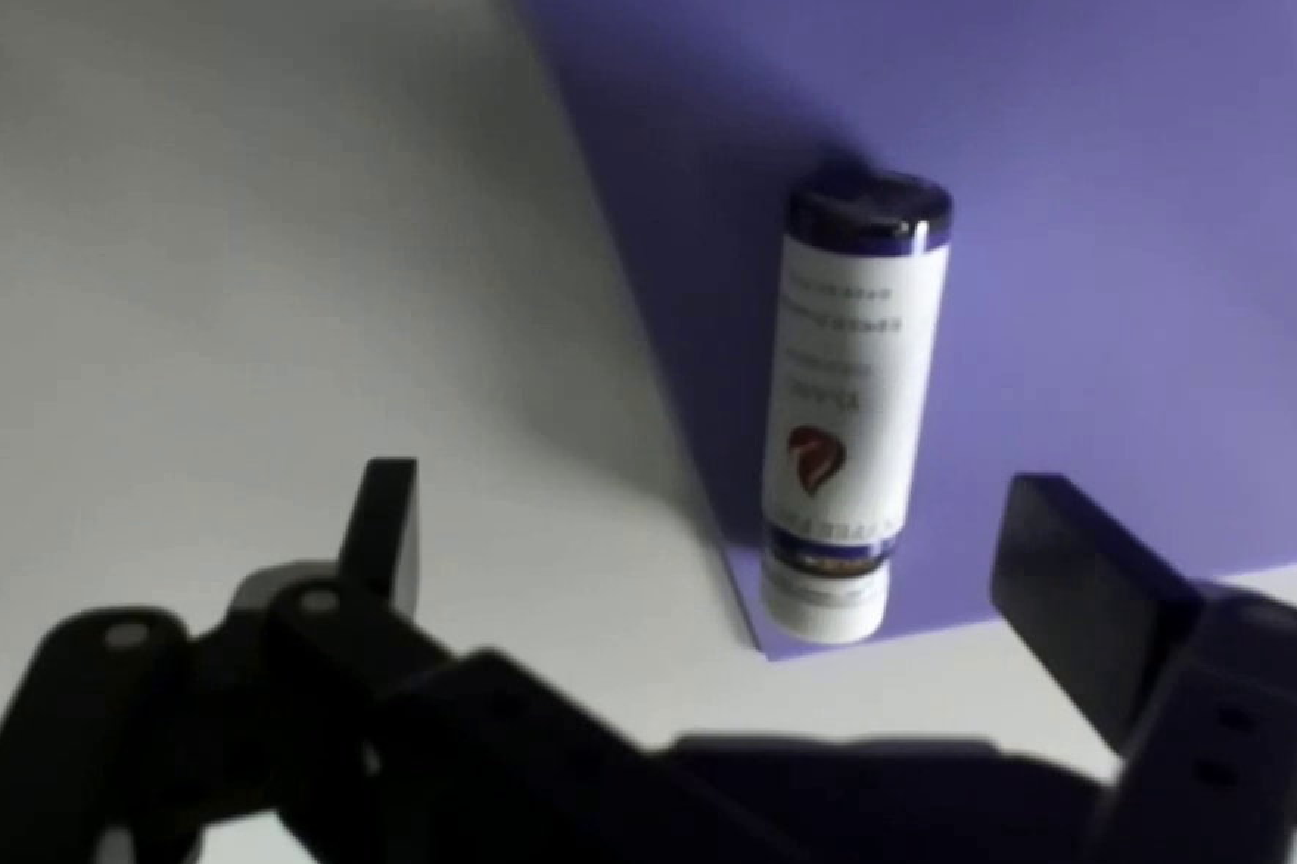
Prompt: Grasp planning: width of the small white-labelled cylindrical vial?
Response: 2.3 centimeters.

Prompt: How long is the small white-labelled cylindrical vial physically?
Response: 8.1 centimeters.

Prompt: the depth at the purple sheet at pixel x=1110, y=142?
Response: 16.4 centimeters.

